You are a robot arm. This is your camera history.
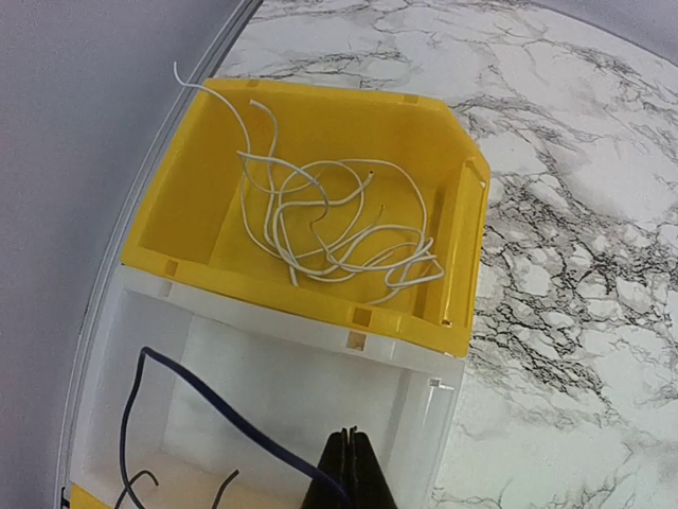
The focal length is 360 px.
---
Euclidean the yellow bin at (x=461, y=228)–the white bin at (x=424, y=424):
103 millimeters
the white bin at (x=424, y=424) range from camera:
157 millimeters
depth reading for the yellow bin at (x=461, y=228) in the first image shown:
185 millimeters
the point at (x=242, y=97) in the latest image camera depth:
185 millimeters
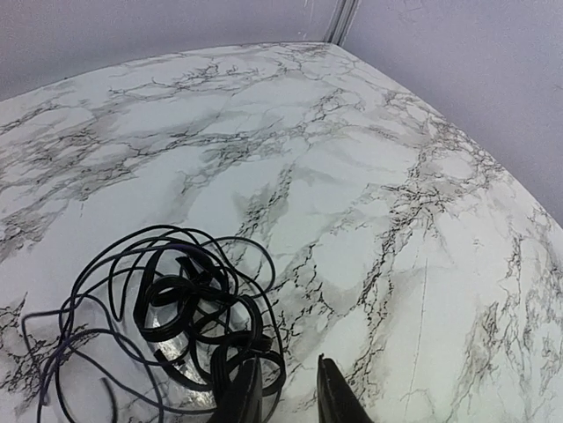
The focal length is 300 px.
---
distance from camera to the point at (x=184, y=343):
144 millimeters
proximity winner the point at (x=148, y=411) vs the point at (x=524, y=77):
the point at (x=148, y=411)
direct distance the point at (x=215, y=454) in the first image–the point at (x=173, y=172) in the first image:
171 millimeters
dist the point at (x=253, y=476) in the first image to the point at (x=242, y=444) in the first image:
22 millimeters
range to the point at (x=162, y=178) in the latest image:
212 millimeters
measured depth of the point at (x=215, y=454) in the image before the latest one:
195 millimeters
